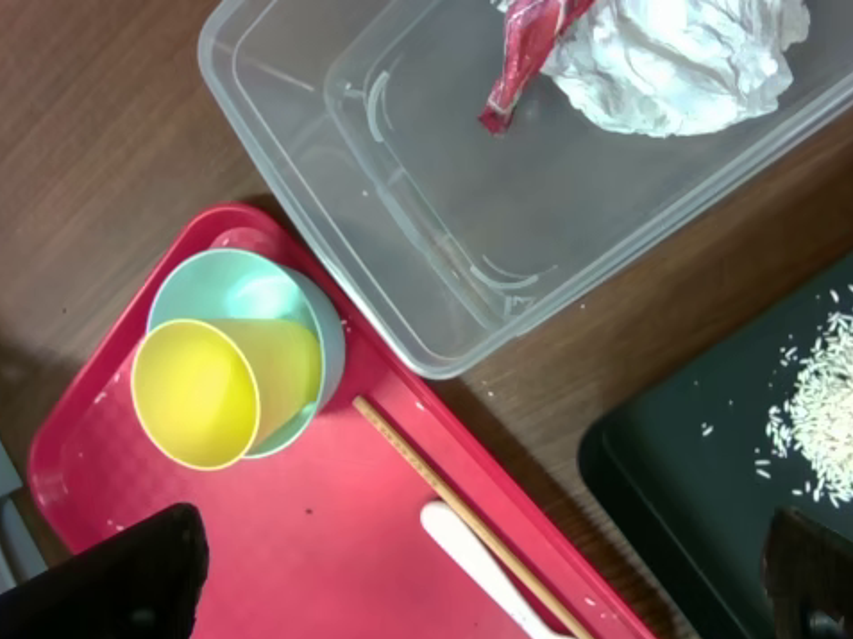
What's the left-right, up-down, front-back correction to get the jaws on the red wrapper?
right 20 mm, up 84 mm, forward 245 mm
How much lateral travel brings the tool tip in line with the black tray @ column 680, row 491?
right 107 mm
What forward distance along the gripper's pointing direction separates the fingertips from the black tray?
178 mm
Along the line the hand is pointing, how far ahead of the fingertips does the pale green bowl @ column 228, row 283 lie?
253 mm
